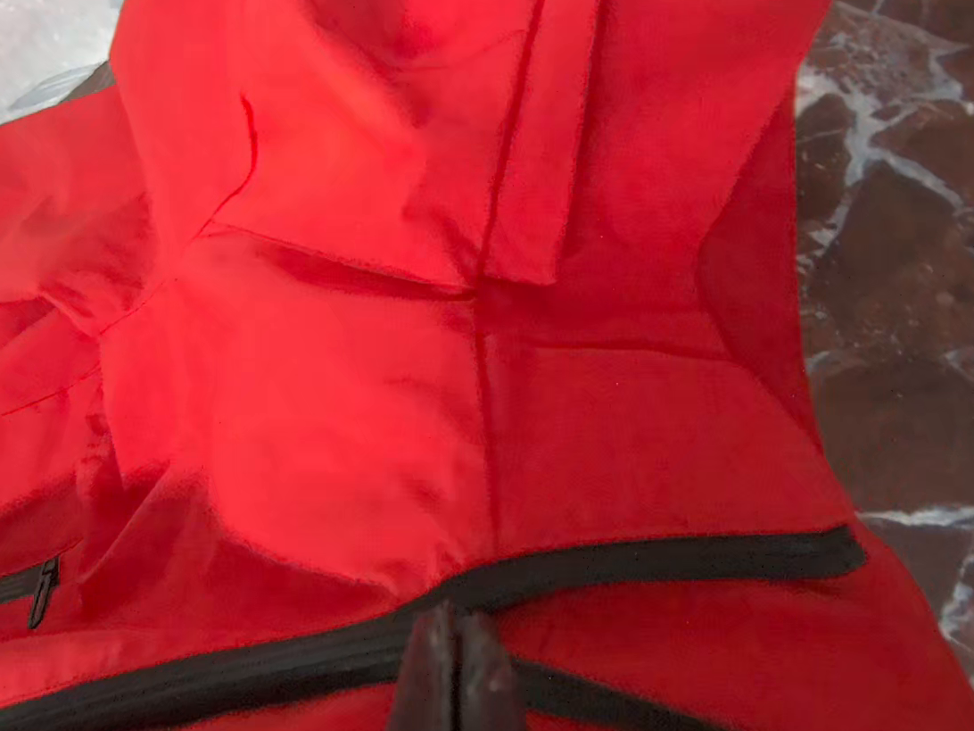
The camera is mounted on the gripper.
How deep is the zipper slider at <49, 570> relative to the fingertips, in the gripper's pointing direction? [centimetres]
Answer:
13.4 centimetres
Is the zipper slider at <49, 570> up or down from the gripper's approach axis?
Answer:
down
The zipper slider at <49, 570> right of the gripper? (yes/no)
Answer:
no
